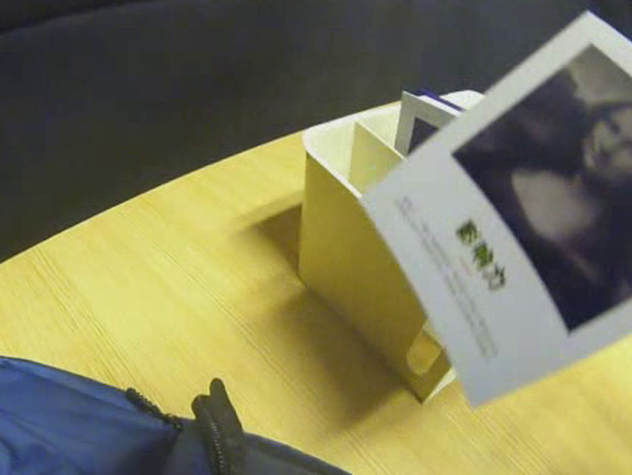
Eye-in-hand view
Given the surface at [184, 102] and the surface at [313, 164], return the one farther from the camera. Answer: The surface at [184, 102]
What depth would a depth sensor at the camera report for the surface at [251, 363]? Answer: Approximately 43.3 centimetres
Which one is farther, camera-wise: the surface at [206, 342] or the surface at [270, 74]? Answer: The surface at [270, 74]
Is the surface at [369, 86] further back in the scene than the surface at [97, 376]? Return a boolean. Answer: True
